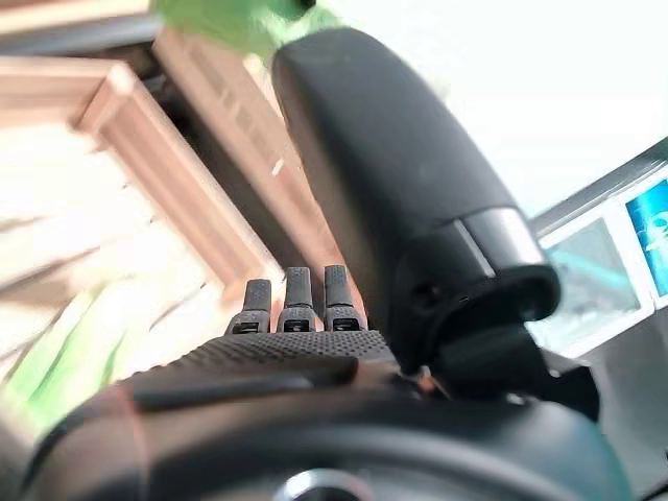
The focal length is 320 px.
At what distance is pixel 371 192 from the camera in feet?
0.20

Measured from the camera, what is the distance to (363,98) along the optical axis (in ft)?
0.23

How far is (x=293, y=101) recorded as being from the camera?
82 mm

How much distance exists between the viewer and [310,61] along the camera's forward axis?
0.265 feet

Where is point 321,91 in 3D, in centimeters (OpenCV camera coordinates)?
(-0.2, -3.6, 7.5)

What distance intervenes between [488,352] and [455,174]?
32 millimetres

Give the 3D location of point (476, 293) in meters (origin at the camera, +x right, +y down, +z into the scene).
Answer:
(0.023, 0.008, 0.050)

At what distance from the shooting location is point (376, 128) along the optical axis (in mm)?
65

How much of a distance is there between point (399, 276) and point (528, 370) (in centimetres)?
2.7

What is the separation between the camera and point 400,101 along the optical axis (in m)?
0.07

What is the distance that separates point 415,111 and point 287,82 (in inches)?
1.46

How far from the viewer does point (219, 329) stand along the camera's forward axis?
54.2 cm

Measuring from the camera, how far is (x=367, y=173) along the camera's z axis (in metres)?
0.06

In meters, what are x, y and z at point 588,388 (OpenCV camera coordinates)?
(0.043, 0.025, 0.053)

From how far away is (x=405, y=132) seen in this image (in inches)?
2.50
